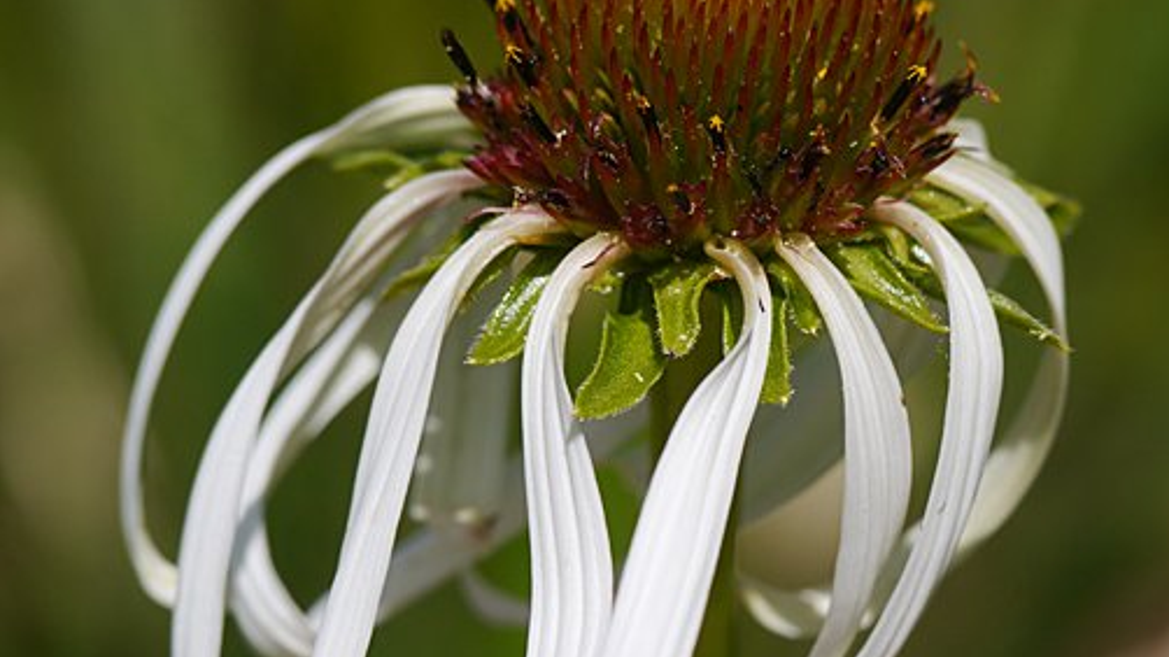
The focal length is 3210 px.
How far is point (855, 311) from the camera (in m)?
0.15
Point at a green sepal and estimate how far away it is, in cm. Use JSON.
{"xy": [983, 224], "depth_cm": 16.8}
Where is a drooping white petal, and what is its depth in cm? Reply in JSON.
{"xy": [348, 644], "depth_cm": 14.9}
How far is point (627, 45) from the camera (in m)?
0.17
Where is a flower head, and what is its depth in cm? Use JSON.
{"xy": [671, 227], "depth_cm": 15.9}
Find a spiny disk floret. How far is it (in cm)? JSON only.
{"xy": [711, 85], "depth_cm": 16.7}
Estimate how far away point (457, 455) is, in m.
0.18
